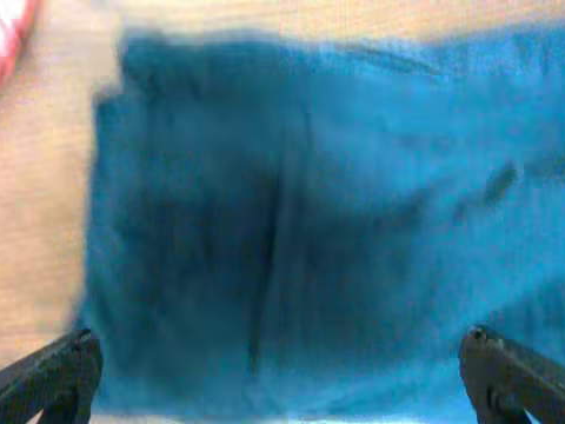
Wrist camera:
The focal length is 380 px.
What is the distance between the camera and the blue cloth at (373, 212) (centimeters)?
24 centimeters
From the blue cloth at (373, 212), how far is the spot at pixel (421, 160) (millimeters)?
50 millimeters
